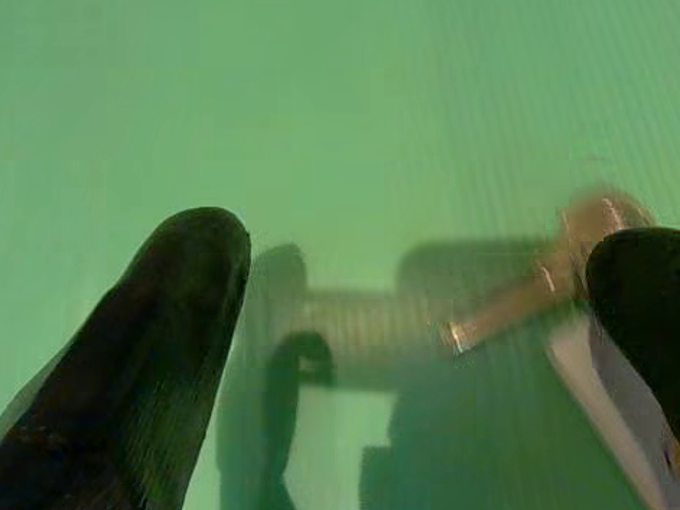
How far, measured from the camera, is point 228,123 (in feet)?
0.523

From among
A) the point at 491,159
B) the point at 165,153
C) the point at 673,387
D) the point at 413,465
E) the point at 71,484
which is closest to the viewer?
the point at 71,484

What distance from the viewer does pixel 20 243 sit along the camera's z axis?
6.26 inches

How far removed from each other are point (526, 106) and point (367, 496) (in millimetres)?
96

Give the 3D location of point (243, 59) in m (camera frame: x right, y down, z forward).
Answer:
(-0.028, -0.056, 0.168)

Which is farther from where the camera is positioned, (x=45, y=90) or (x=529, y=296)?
(x=45, y=90)

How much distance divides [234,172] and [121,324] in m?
0.086

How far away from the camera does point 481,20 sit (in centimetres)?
15.4

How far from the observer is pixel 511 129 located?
0.138 meters

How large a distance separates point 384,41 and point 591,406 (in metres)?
0.107

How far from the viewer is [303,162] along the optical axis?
0.148 meters

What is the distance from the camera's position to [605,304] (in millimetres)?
94

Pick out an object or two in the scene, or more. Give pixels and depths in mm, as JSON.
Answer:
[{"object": "keys", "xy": [536, 281], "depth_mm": 122}]

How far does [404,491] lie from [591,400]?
40 millimetres

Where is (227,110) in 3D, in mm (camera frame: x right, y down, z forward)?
(-31, -40, 161)

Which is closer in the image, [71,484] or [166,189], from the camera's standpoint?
[71,484]

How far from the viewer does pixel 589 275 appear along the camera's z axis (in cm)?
9.7

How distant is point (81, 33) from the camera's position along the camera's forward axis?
0.188 m
